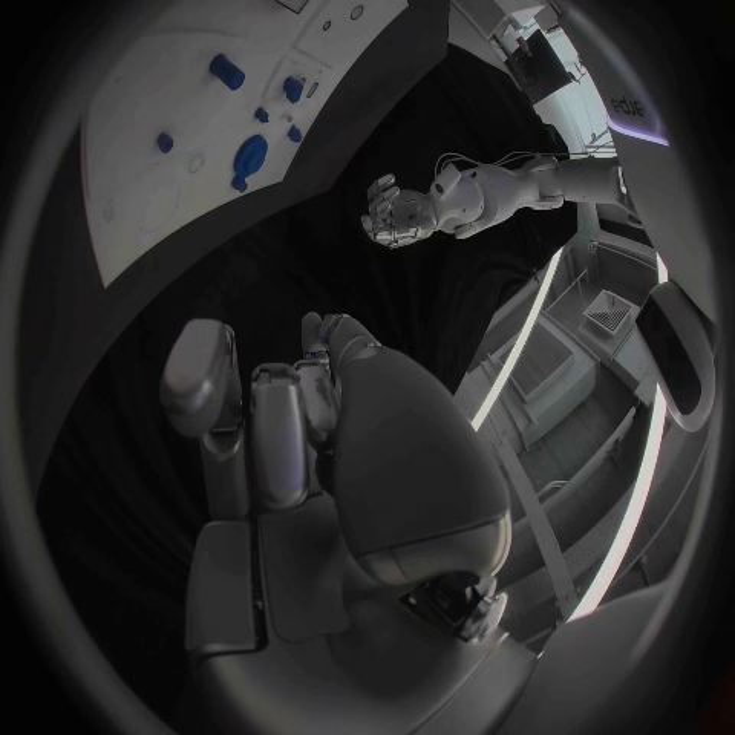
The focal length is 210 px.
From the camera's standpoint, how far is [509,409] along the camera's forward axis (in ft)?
6.578

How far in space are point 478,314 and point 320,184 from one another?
1.006m

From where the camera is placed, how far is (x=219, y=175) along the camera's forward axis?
204mm

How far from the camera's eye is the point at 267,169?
0.296m

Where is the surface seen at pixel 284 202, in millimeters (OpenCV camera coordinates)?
(-212, -363, 483)

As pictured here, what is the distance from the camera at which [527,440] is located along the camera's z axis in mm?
1722

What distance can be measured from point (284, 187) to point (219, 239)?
0.192 meters

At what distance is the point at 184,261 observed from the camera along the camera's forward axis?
26.3 centimetres

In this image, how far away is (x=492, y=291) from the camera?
1.099m

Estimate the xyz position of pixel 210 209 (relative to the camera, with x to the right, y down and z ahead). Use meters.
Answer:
(-0.234, -0.198, 0.238)

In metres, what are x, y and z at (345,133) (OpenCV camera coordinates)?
(-0.041, -0.502, 0.423)

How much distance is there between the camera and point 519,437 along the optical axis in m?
1.795

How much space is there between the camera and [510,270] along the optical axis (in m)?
1.104

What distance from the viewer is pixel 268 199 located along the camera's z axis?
0.397 metres
